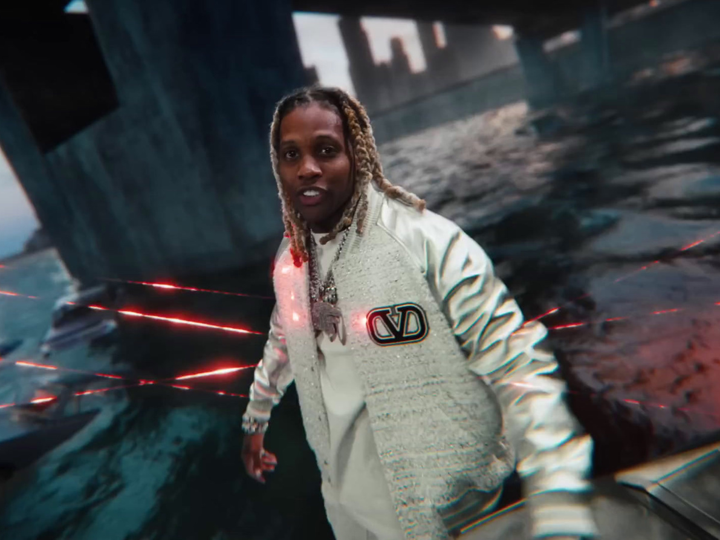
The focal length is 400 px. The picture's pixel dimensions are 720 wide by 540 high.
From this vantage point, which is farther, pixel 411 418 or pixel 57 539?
pixel 57 539

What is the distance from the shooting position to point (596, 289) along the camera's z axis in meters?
4.14

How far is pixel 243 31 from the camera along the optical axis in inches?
277

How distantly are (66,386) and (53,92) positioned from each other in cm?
600

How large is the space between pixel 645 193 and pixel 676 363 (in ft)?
16.7

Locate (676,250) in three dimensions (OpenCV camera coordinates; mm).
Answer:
(3483, -210, 4514)

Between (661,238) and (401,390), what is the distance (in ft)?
17.0

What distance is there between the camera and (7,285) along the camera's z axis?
66.1ft

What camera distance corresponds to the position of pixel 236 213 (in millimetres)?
7188

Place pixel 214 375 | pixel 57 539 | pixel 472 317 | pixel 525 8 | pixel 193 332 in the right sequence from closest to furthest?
pixel 472 317
pixel 57 539
pixel 214 375
pixel 193 332
pixel 525 8

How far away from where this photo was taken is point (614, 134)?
13845 mm

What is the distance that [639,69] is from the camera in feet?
112

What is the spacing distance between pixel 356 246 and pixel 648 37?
4866 centimetres

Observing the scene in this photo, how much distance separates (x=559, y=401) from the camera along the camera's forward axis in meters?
1.01

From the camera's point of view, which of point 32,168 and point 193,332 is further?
point 32,168

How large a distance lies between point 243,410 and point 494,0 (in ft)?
67.0

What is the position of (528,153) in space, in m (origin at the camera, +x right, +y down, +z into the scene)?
(5.98, -4.12, 14.45)

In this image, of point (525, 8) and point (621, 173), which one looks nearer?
point (621, 173)

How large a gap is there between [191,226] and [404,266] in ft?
23.2

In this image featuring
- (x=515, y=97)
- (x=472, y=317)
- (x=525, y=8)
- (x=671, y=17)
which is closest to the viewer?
(x=472, y=317)

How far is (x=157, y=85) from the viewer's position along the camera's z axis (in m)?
6.46

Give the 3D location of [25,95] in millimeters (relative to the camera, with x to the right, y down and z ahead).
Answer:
(-6205, -3219, 7298)

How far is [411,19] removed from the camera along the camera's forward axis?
17456 mm
